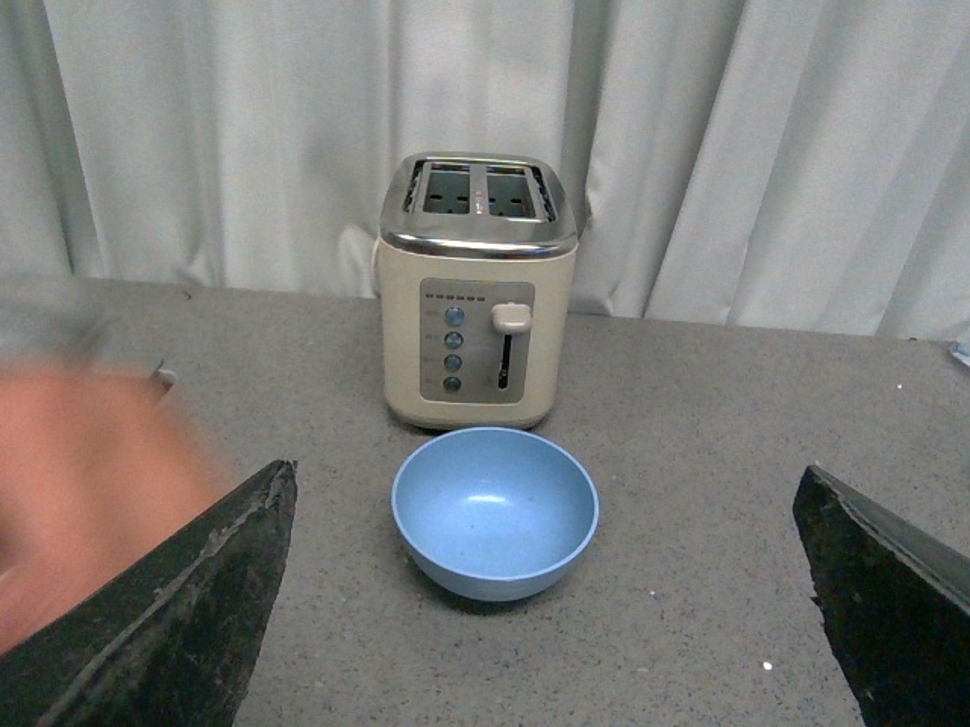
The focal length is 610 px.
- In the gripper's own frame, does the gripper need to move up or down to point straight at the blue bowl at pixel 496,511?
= down
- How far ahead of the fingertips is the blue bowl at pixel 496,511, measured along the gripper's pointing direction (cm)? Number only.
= 25.8
